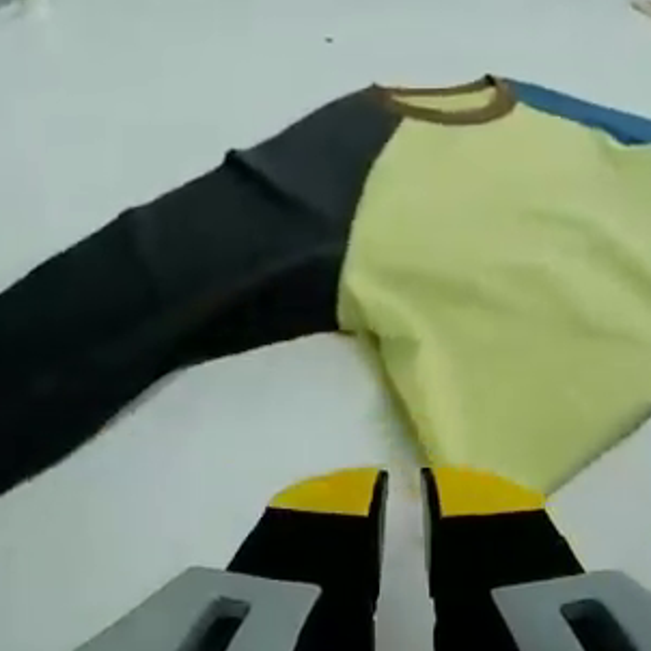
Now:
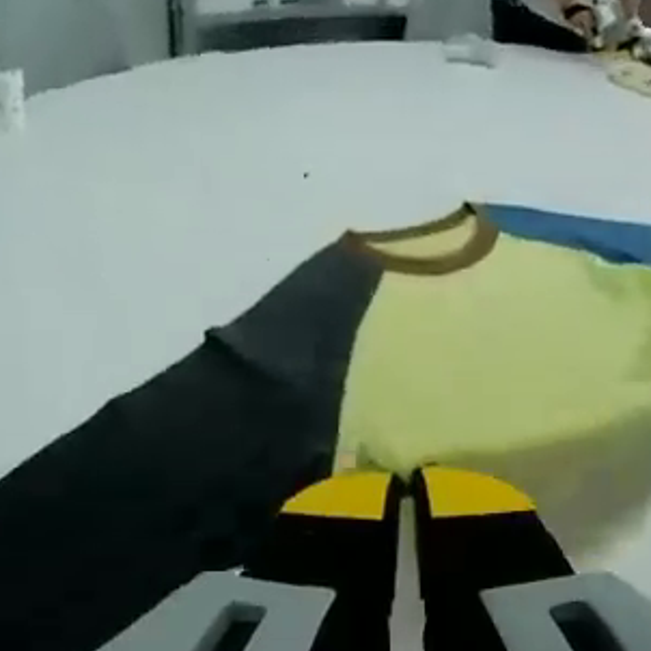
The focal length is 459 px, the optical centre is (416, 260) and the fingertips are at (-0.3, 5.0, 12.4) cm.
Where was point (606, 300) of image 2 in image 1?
[619, 170]
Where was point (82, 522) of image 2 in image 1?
[82, 323]
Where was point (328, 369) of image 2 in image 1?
[342, 189]
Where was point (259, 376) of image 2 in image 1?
[276, 190]
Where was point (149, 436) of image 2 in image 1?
[162, 239]
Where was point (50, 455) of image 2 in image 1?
[58, 264]
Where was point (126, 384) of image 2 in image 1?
[142, 199]
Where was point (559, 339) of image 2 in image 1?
[572, 191]
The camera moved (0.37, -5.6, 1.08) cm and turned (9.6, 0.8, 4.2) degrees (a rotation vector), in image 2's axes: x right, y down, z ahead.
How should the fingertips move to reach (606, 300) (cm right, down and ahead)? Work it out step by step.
Match in image 1: (619, 170)
Lens distortion: too large to triangulate
Estimated depth ≈ 33.3 cm
Right of the camera ≈ 14.8 cm
Down from the camera ≈ 3.1 cm
From the fingertips = (right, down, depth) - fingertips = (14.8, 3.1, 33.3) - (-0.3, 5.0, 12.4) = (15.1, -1.9, 20.9) cm
Between the fingers? no
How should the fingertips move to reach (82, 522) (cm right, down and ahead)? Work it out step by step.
Match in image 1: (82, 323)
Lens distortion: too large to triangulate
Estimated depth ≈ 14.7 cm
Right of the camera ≈ -15.8 cm
Down from the camera ≈ 12.4 cm
From the fingertips = (right, down, depth) - fingertips = (-15.8, 12.4, 14.7) - (-0.3, 5.0, 12.4) = (-15.5, 7.4, 2.3) cm
Between the fingers? no
